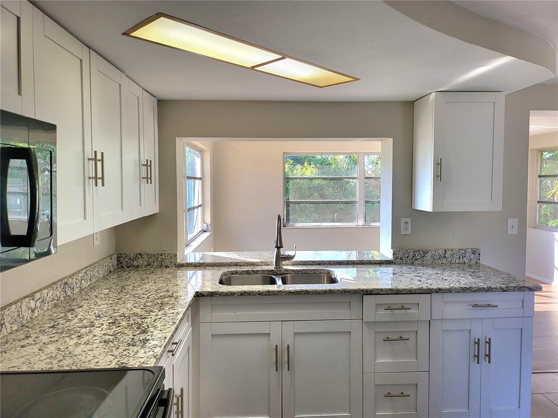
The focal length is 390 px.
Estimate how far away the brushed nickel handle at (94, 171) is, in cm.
155.7
